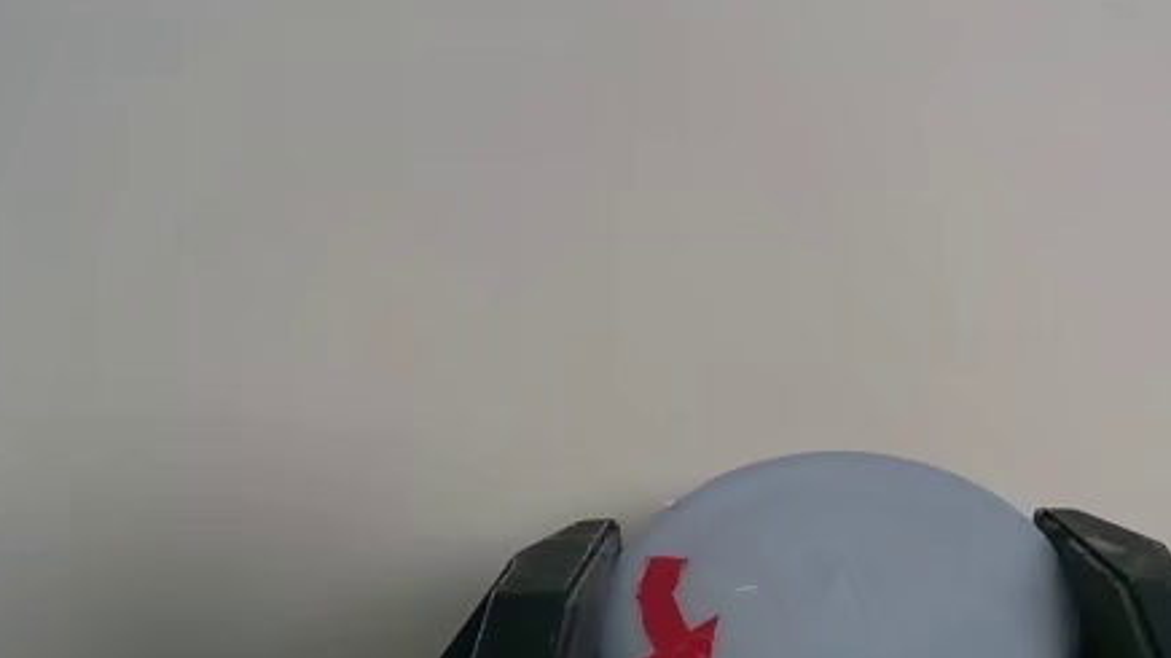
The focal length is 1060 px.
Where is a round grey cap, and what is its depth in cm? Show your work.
Location: (839, 629)
Endpoints: (600, 645), (1075, 645)
Span in pixels = 1075 − 600 = 475 px
Real span ≈ 4.7 cm
Distance from the camera = focal length × real span / span in pixels = 1060 × 4.7 / 475 = 10.5 cm
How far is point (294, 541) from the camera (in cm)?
18.6
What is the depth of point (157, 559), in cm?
18.4
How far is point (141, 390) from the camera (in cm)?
20.2
